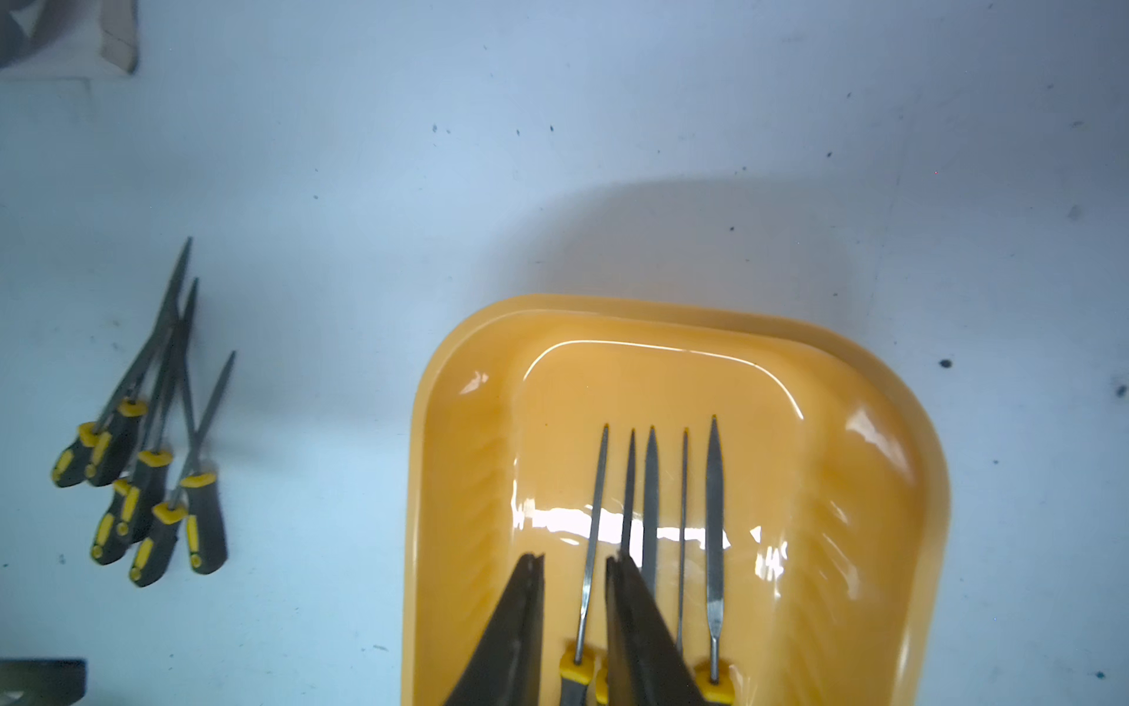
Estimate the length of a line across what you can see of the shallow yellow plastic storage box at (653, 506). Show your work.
True size ≈ 18.2 cm
Edges: (408, 498), (947, 516)
Apparent size = √((947 - 408)² + (516 - 498)²) = 539 px
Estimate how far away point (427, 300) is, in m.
0.210
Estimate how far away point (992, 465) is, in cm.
16.0
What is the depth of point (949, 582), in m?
0.168
